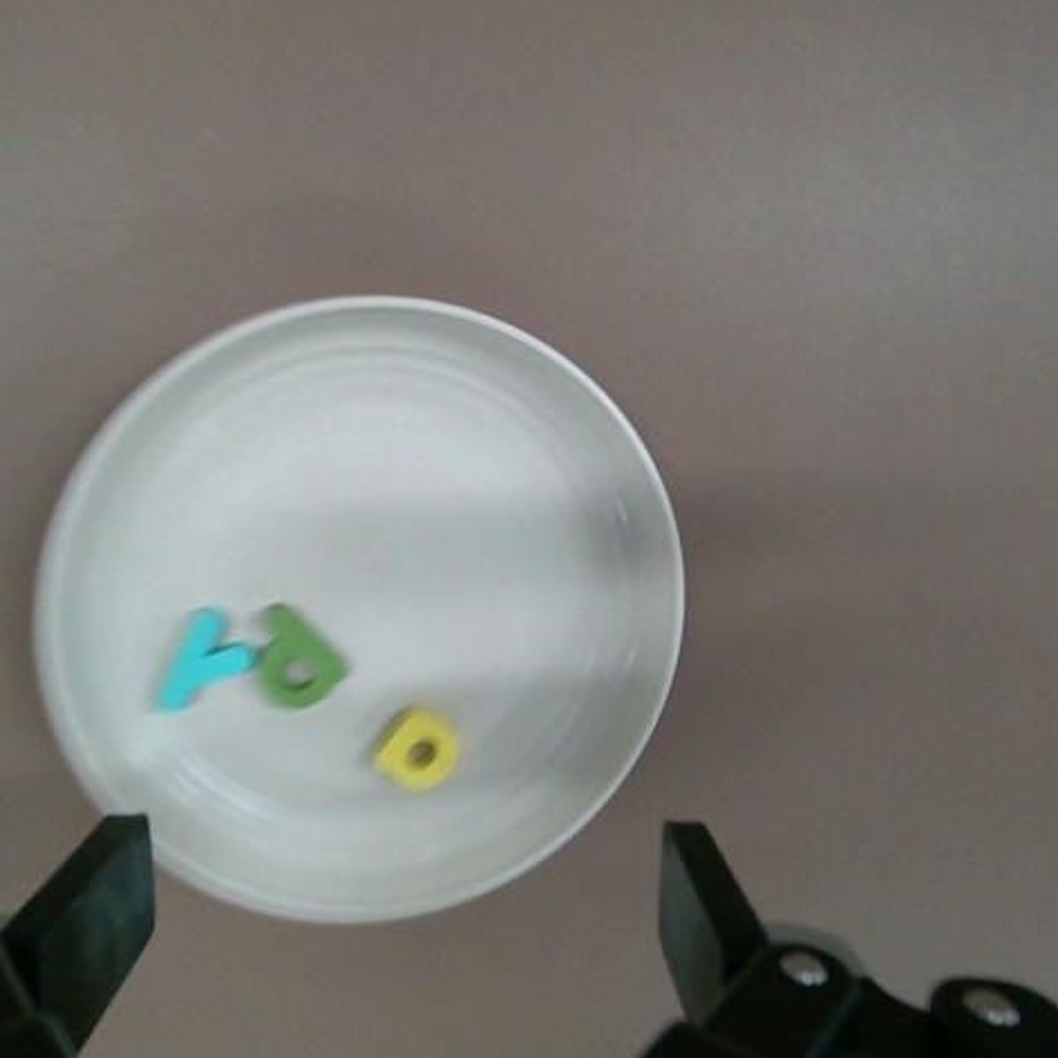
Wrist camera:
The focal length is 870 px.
- the beige plate width across (millimeters): 200
- depth to the beige plate (millimeters): 280
- the yellow letter near (417,748) depth (from camera) (millimeters): 299
